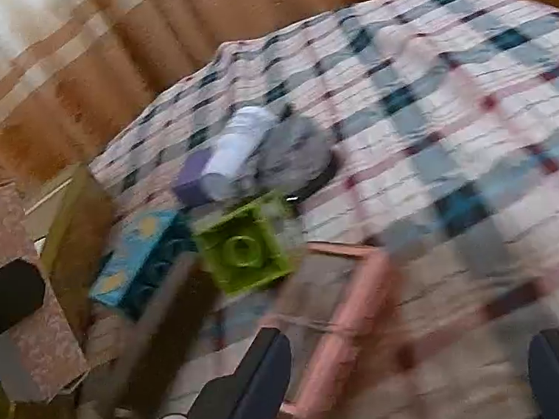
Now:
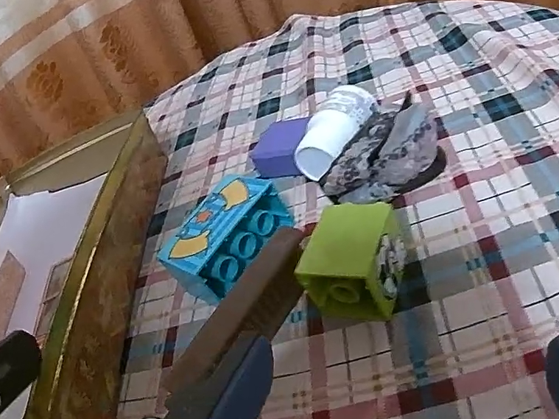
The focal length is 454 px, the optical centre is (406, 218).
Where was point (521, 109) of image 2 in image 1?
[414, 98]
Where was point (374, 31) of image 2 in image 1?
[292, 46]
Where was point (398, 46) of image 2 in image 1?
[311, 57]
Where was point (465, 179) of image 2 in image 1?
[356, 179]
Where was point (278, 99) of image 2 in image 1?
[206, 129]
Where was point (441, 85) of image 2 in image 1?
[345, 88]
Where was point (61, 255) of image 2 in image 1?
hidden
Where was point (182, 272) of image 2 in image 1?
[109, 306]
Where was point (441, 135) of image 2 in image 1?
[337, 139]
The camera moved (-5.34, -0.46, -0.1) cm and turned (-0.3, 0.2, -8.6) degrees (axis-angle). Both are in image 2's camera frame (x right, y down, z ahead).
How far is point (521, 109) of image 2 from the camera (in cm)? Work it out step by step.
In image 1: (414, 98)
Lens distortion: small
Without the rotation = (414, 98) rotated by (0.3, -0.2, 8.6) degrees = (430, 98)
Parallax in x = 430 − 521 = -91 px
Pixels from centre = 430 − 406 = 24 px
Depth = (focal length × move right − pixels from centre × move ahead) ÷ parallax = (454 × (-5.34) − 24 × (-0.1)) ÷ (-91) = (-2424.36 − (-2.4)) ÷ (-91) = -2421.96 ÷ (-91) = 26.6 cm
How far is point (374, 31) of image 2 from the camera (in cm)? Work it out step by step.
In image 1: (292, 46)
Lens distortion: too large to triangulate
Estimated depth ≈ 39.5 cm
